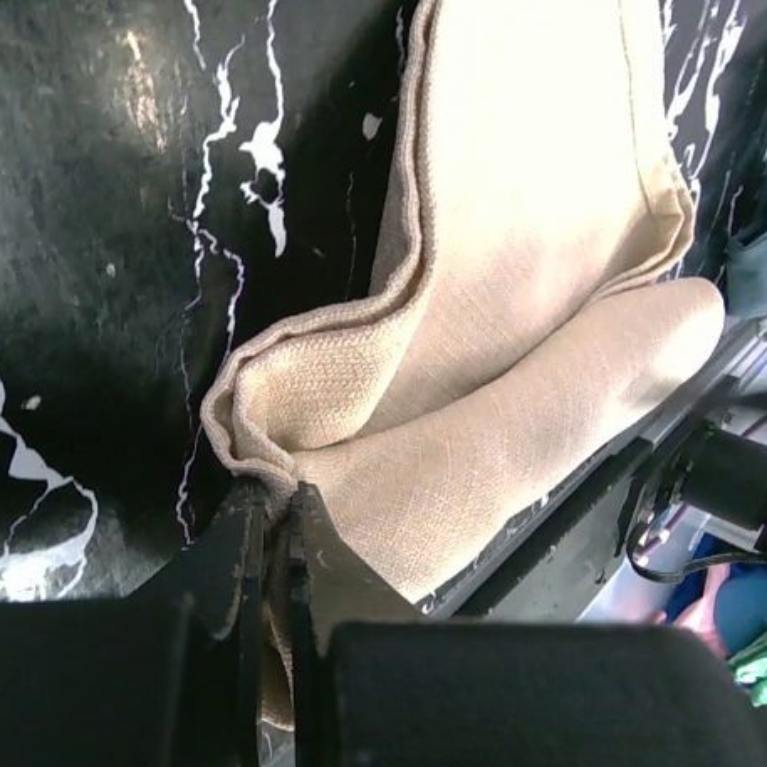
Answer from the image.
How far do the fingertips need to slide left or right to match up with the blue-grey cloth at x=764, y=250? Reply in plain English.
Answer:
The horizontal offset in the image from the tool tip to the blue-grey cloth at x=764, y=250 is 27 centimetres to the right.
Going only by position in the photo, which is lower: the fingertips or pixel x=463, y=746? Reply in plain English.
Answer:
In the photo, pixel x=463, y=746 appears lower than the fingertips.
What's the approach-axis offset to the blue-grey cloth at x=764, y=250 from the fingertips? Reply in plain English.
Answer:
The approach-axis offset between the TCP and the blue-grey cloth at x=764, y=250 is 23 centimetres.
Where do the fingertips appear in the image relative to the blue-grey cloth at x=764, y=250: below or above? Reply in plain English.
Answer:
The fingertips appear below the blue-grey cloth at x=764, y=250 in the image.
